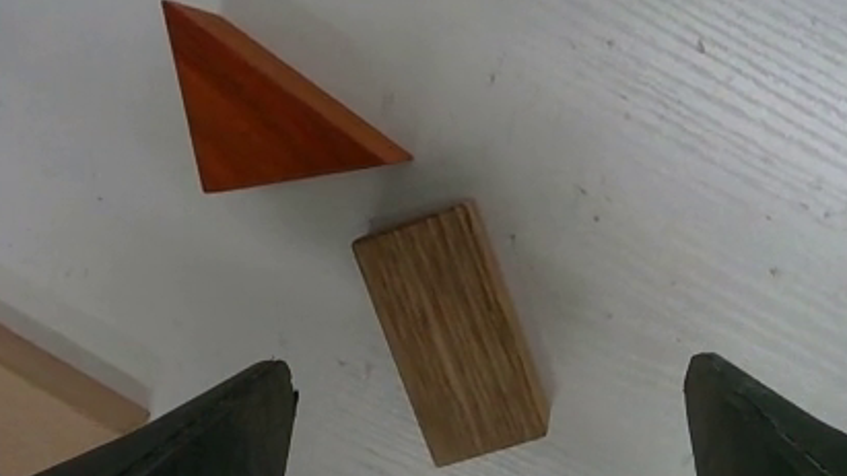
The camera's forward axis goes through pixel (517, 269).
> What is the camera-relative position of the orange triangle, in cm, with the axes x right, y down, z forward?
[-5.4, -3.1, 17.2]
